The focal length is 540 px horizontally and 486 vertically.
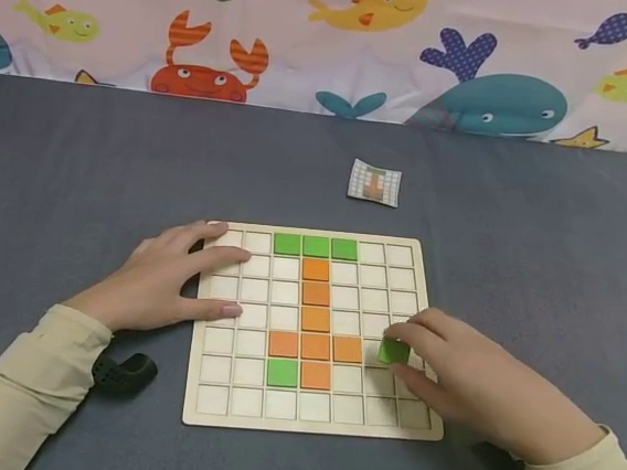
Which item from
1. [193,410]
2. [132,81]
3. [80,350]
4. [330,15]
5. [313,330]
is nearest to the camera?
[80,350]

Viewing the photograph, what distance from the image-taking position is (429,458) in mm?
448

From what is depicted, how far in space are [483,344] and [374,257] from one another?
17.9 cm

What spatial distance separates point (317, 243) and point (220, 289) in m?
0.114

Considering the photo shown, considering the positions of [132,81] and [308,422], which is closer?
[308,422]

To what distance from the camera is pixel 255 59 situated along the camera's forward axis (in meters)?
0.599

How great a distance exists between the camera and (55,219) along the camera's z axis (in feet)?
1.684

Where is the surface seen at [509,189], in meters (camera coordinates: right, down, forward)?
(0.222, -0.057, 0.641)

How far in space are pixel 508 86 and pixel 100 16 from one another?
0.446 metres

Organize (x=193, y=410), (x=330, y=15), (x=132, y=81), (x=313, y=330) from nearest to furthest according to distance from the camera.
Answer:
(x=193, y=410) < (x=313, y=330) < (x=330, y=15) < (x=132, y=81)

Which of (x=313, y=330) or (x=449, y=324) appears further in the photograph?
(x=313, y=330)

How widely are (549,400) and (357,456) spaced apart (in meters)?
0.163

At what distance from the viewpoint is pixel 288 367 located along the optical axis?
0.466m

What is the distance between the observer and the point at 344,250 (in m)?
0.547

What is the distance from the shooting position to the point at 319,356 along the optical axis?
1.564ft

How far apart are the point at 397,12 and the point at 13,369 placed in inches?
19.86

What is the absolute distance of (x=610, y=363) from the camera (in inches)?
21.05

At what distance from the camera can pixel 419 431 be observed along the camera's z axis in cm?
45.1

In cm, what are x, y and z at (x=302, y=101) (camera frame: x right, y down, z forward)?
(-1.4, -17.6, 64.9)

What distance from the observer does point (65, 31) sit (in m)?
0.567

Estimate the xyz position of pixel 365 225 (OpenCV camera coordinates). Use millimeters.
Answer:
(54, -10, 572)

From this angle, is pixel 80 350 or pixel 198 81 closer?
pixel 80 350

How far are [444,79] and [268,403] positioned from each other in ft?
1.417
